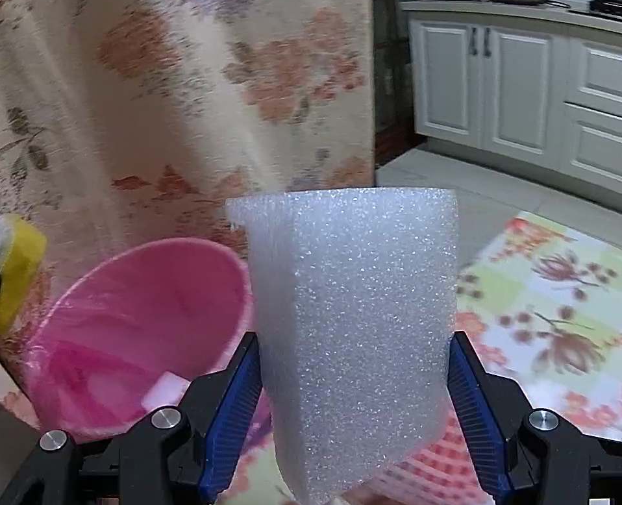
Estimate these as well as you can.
Distance from the spot at pixel 317,444 to the spot at pixel 579,382? Use millimeters. Number only. 287
Work out how far the spot at pixel 317,444 is from the camera's viewpoint. Use millimeters. Number only. 98
Depth of the spot at pixel 326,81 from the viewer? Use millimeters. Number only. 529
Need depth of the spot at pixel 272,102 from the camera. Use millimeters. Number only. 485
Give the depth of the spot at pixel 448,363 relative to the camera. Use millimeters. Number only. 106
What's the length of the vector from the spot at pixel 326,81 to the spot at pixel 121,176? Use millimeters. Number only. 306
Range to the spot at pixel 579,382? Use millimeters. Number only. 269
Using depth, how far is the spot at pixel 272,102 from the spot at pixel 448,363? Use millimeters. Number only. 449
